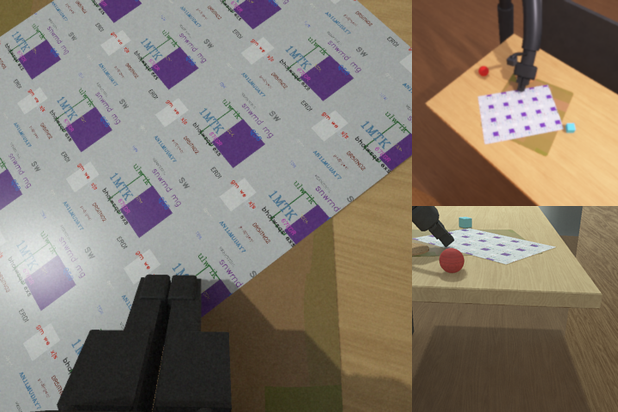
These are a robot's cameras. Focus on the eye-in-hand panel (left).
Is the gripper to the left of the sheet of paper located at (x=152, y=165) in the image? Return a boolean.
false
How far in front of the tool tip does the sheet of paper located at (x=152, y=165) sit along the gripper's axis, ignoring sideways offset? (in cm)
About 5.2 cm along the axis.
